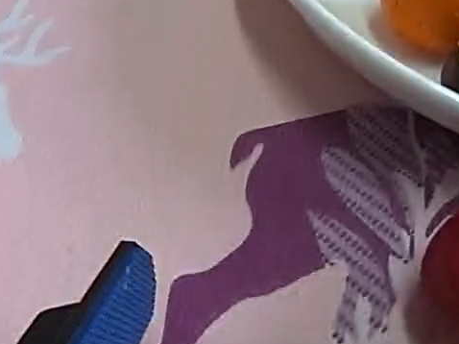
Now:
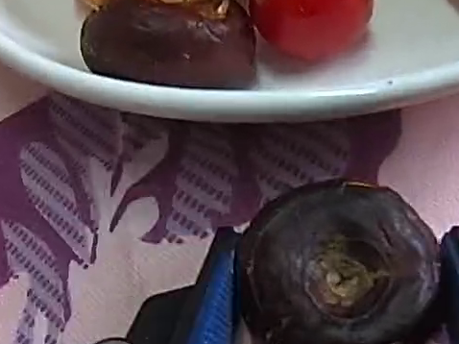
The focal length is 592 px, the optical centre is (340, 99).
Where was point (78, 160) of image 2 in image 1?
[384, 172]
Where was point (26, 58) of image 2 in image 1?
[417, 77]
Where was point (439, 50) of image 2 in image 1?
out of view
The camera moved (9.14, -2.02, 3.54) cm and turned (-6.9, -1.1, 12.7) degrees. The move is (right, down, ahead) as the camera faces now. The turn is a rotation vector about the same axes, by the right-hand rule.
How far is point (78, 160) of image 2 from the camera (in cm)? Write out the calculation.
Match in image 1: (384, 172)
Lens distortion: too large to triangulate
Depth ≈ 15.0 cm
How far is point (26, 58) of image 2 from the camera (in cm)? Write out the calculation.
Match in image 1: (417, 77)
Lens distortion: too large to triangulate
Depth ≈ 12.1 cm
